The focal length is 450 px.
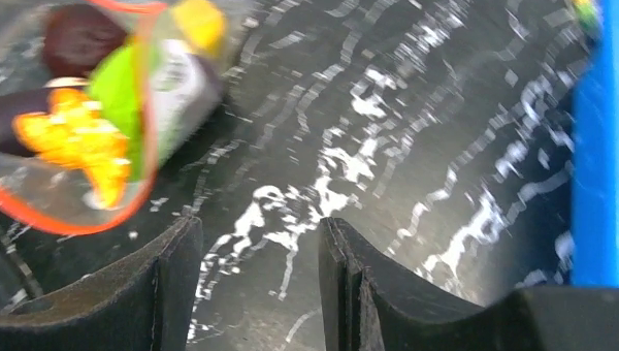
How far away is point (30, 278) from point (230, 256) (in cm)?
18.9

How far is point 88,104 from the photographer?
27.7 cm

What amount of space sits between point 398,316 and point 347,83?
0.333 metres

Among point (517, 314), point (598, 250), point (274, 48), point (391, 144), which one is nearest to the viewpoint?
point (517, 314)

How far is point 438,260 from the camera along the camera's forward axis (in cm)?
33.9

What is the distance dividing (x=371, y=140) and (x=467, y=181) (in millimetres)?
80

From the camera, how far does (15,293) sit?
0.384 m

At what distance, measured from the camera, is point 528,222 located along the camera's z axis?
1.104 ft

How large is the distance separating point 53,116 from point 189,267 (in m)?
0.198

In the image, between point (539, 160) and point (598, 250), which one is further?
point (539, 160)

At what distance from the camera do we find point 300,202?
0.364 metres

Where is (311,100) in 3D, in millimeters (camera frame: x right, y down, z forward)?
(1, -64, 382)

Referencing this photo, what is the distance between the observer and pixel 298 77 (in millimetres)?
389

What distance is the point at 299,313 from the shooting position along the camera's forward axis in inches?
13.56

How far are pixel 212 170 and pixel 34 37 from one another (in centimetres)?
25.0

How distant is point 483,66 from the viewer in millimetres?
368

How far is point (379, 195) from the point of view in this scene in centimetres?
35.6

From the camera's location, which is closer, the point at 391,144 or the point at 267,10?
the point at 391,144

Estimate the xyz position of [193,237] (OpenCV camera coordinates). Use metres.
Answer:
(-0.037, 0.020, 0.141)

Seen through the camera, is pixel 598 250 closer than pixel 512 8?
Yes

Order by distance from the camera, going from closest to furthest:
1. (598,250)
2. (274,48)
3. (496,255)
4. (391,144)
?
(598,250), (496,255), (391,144), (274,48)

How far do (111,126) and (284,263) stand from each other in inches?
6.51

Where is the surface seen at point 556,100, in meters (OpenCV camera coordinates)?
(0.190, -0.058, 0.353)
